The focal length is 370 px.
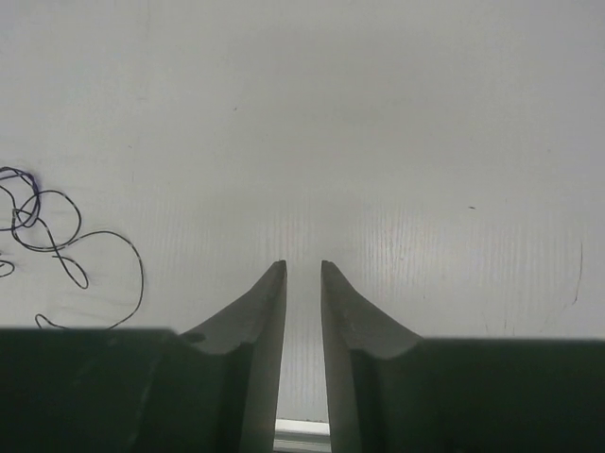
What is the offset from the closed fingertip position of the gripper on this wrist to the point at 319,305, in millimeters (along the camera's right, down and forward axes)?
(12, 50, 159)

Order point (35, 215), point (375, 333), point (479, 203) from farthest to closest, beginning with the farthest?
point (35, 215), point (479, 203), point (375, 333)

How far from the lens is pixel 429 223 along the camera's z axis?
303 millimetres

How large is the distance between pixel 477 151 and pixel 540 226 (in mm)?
79

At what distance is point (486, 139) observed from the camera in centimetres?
30.9

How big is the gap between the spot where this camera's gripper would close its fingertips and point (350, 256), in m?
0.163

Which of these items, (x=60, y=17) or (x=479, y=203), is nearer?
(x=479, y=203)

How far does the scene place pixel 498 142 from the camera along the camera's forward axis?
30.8cm

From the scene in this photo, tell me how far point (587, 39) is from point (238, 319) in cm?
40.1

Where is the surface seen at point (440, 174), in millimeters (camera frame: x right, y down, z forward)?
(111, -42, 306)

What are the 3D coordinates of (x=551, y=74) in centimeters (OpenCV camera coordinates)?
(21.4, -13.1, 32.2)

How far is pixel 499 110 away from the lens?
0.316 metres

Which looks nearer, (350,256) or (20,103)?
(350,256)

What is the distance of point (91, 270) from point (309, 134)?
0.228 m

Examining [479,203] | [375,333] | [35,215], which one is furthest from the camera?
[35,215]

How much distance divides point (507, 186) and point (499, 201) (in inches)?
0.55

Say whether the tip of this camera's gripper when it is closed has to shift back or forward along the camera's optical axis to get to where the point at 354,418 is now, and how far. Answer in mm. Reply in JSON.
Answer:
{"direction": "back", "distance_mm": 91}

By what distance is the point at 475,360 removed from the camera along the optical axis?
3.3 centimetres

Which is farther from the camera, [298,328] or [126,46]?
[126,46]

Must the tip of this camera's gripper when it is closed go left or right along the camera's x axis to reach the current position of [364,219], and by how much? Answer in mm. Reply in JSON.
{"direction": "right", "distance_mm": 50}

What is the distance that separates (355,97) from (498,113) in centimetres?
12.2

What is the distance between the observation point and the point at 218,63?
0.335m

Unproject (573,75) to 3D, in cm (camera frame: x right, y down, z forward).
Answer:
(23.3, -12.9, 32.2)

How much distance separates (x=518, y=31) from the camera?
0.328 metres

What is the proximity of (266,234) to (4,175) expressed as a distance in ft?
0.822

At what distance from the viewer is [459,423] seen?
30mm

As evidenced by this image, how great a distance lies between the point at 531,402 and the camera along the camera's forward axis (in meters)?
0.031
